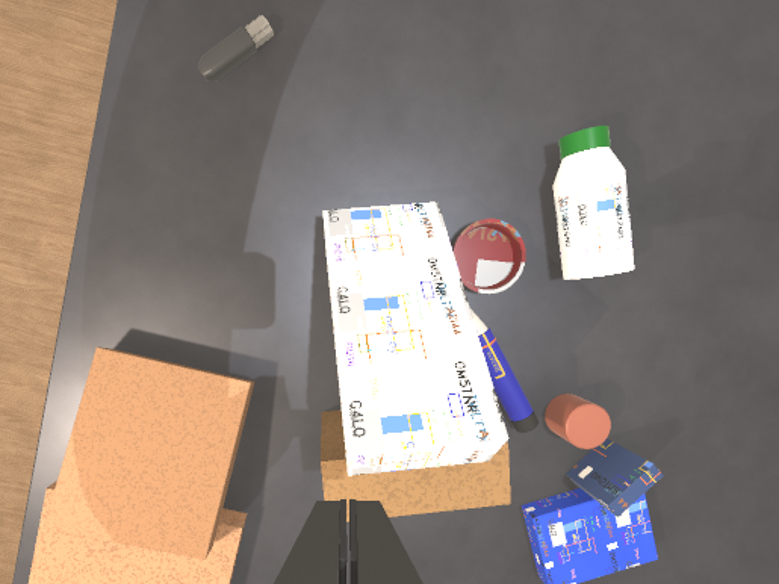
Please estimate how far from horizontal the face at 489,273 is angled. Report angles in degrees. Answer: about 0°
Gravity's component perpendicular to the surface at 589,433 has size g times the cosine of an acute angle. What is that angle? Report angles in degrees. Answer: about 0°
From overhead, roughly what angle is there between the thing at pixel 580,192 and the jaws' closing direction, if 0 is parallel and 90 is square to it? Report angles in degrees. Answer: about 80°
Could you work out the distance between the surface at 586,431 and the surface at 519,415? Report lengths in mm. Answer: about 45 millimetres
